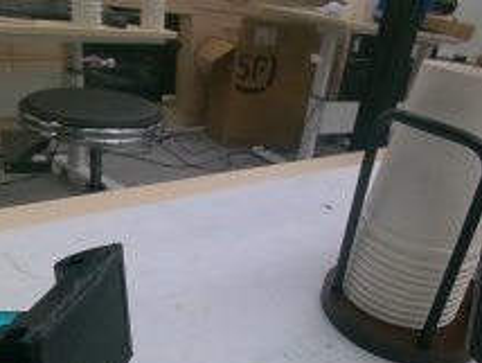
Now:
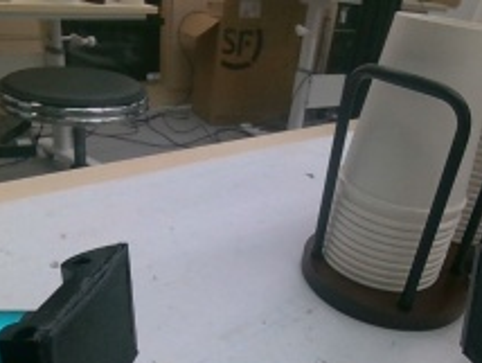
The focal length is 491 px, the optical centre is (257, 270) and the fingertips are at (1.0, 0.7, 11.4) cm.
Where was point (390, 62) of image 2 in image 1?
[415, 107]
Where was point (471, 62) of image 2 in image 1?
out of view
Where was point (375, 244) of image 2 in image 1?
[395, 281]
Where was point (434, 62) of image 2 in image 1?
[458, 109]
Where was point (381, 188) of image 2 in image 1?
[404, 227]
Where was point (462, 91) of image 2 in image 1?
out of view
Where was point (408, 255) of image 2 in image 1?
[429, 294]
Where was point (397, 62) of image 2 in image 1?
[421, 107]
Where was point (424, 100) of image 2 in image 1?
[448, 146]
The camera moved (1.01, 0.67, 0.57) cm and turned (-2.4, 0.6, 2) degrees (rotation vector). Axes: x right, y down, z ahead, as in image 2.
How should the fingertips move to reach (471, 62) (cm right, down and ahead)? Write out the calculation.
Match in image 1: out of view, so can't triangulate
Estimated depth ≈ 22.9 cm
Right of the camera ≈ 10.1 cm
Down from the camera ≈ -9.8 cm
Offset = (right, down, depth) − fingertips = (10.1, -9.8, 22.9) − (1.0, 0.7, 11.4) = (9.1, -10.5, 11.5) cm
Between the fingers? no
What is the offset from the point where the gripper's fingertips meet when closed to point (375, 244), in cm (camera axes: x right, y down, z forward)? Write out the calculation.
Match in image 1: (395, 281)
Lens distortion: small, but there's too little parallax to triangulate reliably
Estimated depth ≈ 27.4 cm
Right of the camera = (x − centre x) × depth / focal length = (375 − 257) × 27.4 / 491 = 6.6 cm
Down from the camera = (y − centre y) × depth / focal length = (244 − 270) × 27.4 / 491 = -1.5 cm
Offset = (right, down, depth) − fingertips = (6.6, -1.5, 27.4) − (1.0, 0.7, 11.4) = (5.6, -2.2, 16.0) cm
Between the fingers? no
